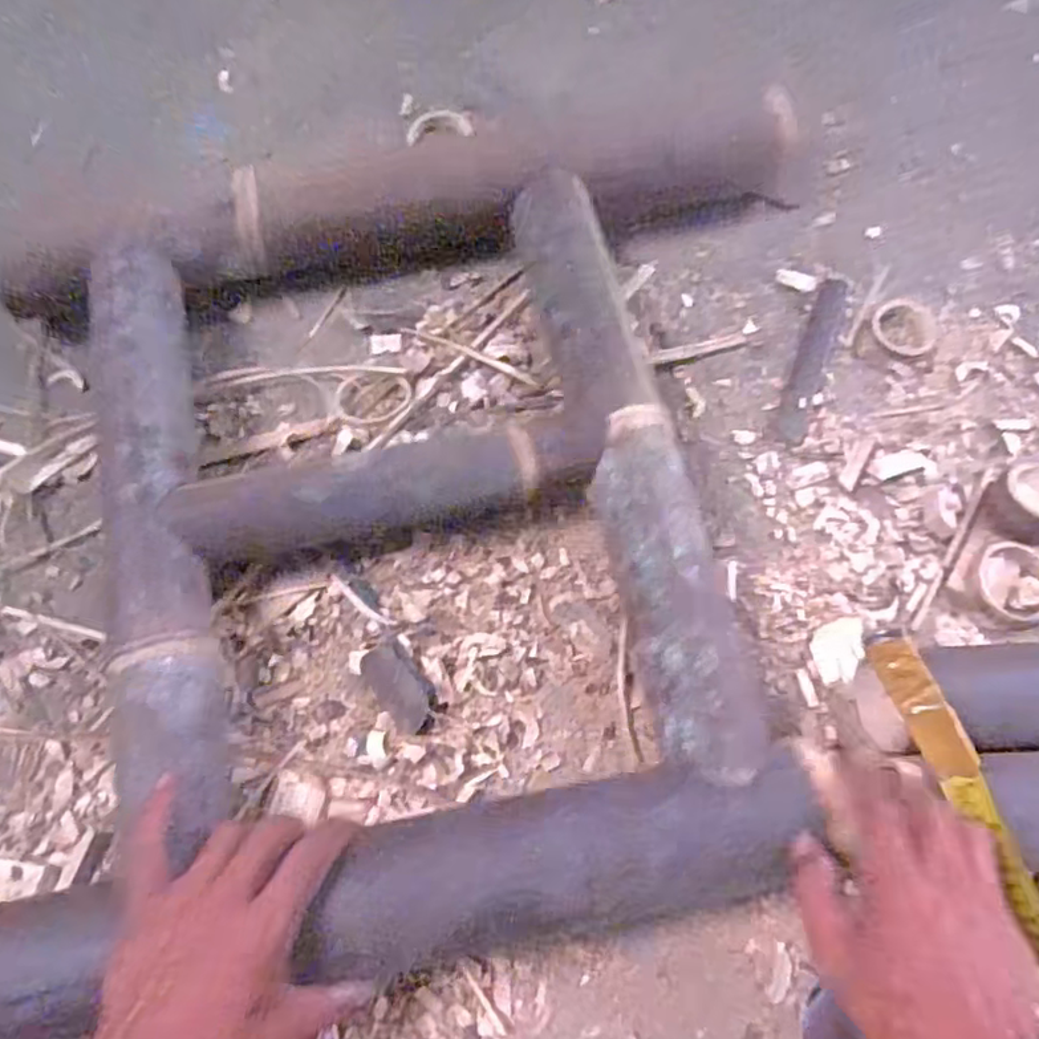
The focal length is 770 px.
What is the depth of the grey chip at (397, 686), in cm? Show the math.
Endpoints: (370, 648), (426, 729)
Physical size ≈ 6.6 cm
Size in the image = √((426 − 370)² + (729 − 648)²) = 98 px
Depth = focal length × physical size ÷ size in the image = 770 × 6.6 ÷ 98 = 51.9 cm
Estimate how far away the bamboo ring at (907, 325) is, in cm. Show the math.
Endpoints: (869, 329), (936, 329)
Physical size ≈ 5.5 cm
Size in the image = 936 − 869 = 67 px
Depth = focal length × physical size ÷ size in the image = 770 × 5.5 ÷ 67 = 63.2 cm
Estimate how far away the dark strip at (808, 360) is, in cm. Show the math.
Endpoints: (839, 277), (784, 442)
Physical size ≈ 13.9 cm
Size in the image = √((839 − 784)² + (442 − 277)²) = 174 px
Depth = focal length × physical size ÷ size in the image = 770 × 13.9 ÷ 174 = 61.5 cm
